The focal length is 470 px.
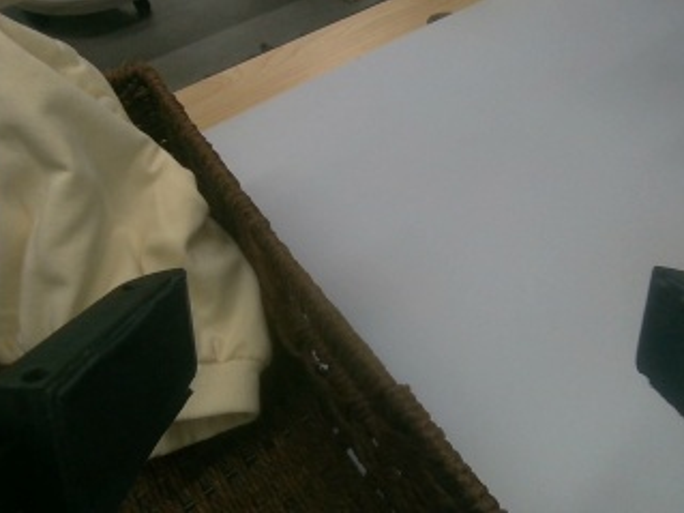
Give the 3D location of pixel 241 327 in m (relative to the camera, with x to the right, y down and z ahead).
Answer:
(-0.051, 0.036, 0.239)

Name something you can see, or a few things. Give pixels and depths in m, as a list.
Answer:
- cloth (50, 213): 0.182 m
- basket wall (342, 353): 0.182 m

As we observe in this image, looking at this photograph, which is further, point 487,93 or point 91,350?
point 487,93

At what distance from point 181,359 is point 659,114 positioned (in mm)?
476

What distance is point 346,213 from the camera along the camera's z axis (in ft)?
1.167

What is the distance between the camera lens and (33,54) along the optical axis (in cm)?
18.5

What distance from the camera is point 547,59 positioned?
460 millimetres

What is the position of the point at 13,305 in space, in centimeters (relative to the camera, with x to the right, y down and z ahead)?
(-13.8, 2.1, 20.3)

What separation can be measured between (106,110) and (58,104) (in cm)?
2.2

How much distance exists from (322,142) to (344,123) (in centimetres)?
3.1

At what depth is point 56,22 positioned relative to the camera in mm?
1679

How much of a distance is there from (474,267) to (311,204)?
0.432 feet

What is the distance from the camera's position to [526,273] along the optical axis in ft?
1.046

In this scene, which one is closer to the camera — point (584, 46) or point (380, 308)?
point (380, 308)

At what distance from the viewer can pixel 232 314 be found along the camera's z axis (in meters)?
0.241

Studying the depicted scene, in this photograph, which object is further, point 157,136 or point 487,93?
point 487,93

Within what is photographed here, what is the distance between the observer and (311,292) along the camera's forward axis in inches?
7.42

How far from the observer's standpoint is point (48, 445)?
5.7 centimetres
